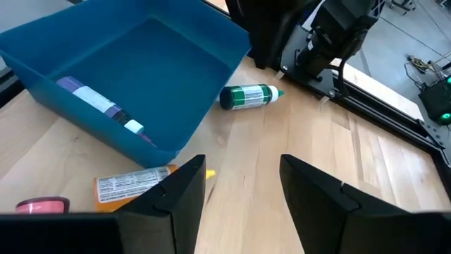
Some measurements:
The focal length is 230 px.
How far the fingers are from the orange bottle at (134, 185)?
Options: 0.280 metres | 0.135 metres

0.135 metres

